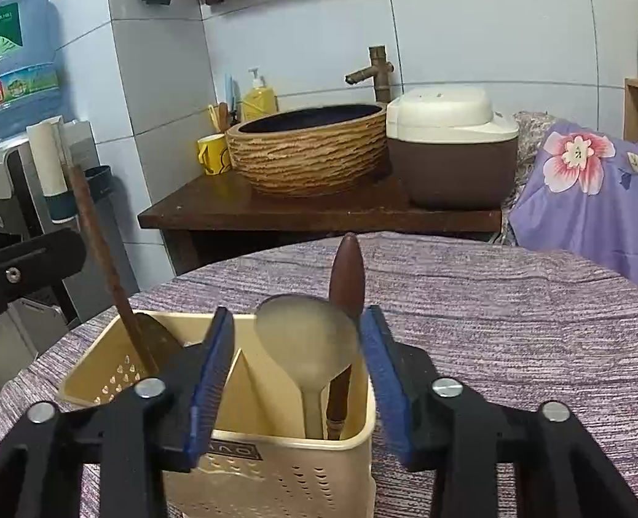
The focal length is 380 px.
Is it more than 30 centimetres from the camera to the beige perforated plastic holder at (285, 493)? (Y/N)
N.

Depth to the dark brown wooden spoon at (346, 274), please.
14.9 centimetres.

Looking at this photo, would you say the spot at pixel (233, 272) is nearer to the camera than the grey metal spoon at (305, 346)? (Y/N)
N.

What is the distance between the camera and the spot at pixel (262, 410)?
20.6 centimetres.

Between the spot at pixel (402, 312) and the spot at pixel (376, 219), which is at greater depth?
The spot at pixel (376, 219).

